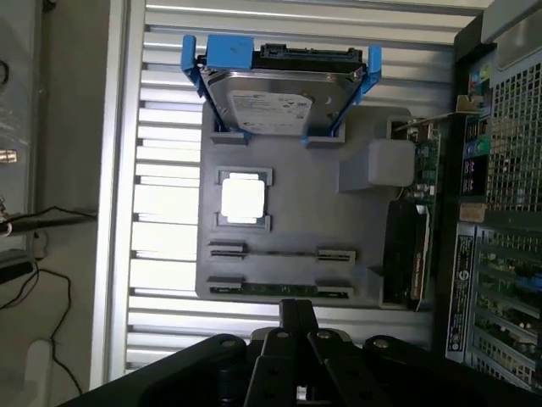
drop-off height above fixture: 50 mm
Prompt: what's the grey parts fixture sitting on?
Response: a ribbed, silvery metal surface

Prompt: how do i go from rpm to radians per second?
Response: Multiply the rpm by 2π and divide by 60, which is about 0.1047 rad/s per rpm.

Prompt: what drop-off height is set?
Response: The drop-off height is set to 50 mm.

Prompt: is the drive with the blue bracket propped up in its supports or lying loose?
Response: It's propped up in the grey supports.

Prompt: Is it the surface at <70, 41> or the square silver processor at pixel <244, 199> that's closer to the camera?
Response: square silver processor at pixel <244, 199>

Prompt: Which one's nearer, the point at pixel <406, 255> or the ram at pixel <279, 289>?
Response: point at pixel <406, 255>

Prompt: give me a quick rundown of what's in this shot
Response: A gripper hangs over a grey fixture holding computer parts, including a hard drive in a blue bracket and a square silver chip, with an open computer chassis on the right.

